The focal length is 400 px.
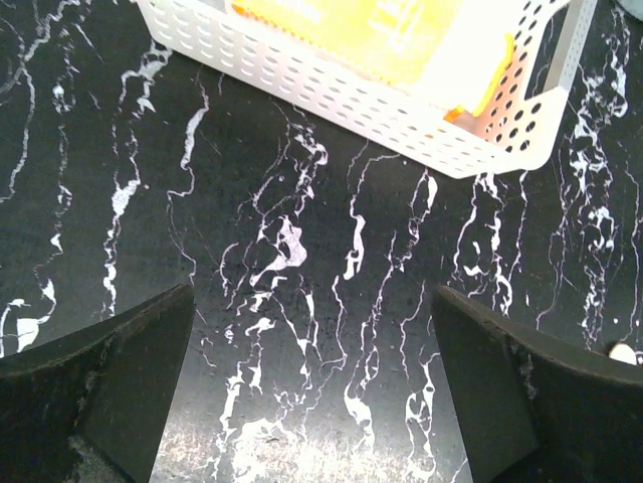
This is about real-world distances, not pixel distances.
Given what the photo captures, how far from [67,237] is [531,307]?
0.38 metres

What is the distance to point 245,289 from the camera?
297 millimetres

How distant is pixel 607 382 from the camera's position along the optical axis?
6.0 centimetres

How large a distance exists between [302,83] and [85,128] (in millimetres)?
157

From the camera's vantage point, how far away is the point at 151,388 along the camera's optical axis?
11.2 cm

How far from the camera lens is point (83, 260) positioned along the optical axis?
27.3 cm

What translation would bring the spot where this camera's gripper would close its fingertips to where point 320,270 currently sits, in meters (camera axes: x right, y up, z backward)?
(0.006, -0.001, -0.162)

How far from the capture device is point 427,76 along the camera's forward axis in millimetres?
295

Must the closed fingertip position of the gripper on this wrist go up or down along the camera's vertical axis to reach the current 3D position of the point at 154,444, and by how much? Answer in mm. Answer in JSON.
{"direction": "down", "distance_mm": 40}

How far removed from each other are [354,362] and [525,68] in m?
0.27

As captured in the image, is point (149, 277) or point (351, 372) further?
point (351, 372)

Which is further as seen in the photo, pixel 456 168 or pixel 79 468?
pixel 456 168

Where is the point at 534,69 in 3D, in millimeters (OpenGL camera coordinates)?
(207, 163, -364)

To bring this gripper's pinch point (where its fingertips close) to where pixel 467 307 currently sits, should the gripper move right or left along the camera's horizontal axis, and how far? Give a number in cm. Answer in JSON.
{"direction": "right", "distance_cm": 4.7}

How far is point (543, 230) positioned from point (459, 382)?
29.6 centimetres

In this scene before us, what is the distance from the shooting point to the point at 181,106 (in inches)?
11.47

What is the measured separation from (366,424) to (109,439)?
26.2 centimetres

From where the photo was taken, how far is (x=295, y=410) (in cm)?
30.2

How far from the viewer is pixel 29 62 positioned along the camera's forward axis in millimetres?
270

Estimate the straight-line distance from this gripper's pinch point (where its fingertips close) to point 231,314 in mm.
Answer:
160

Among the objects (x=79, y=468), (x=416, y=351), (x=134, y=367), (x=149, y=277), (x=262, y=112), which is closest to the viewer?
(x=79, y=468)

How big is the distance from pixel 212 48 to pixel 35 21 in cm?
12.9

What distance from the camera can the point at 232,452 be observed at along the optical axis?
0.29m

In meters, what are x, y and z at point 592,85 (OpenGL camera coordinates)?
(0.271, 0.156, -0.378)

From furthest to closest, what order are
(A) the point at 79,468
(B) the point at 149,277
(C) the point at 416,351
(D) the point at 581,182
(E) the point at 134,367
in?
(D) the point at 581,182, (C) the point at 416,351, (B) the point at 149,277, (E) the point at 134,367, (A) the point at 79,468

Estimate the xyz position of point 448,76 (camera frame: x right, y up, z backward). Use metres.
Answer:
(0.103, 0.128, -0.298)
